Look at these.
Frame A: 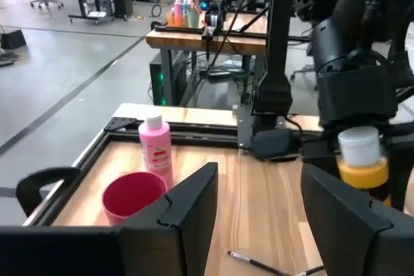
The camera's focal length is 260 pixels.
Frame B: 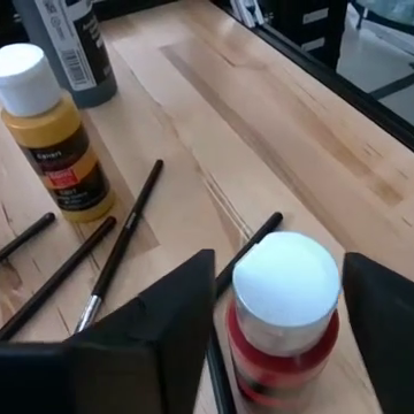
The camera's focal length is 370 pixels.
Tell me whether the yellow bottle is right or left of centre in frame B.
Left.
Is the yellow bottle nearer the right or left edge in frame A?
Right.
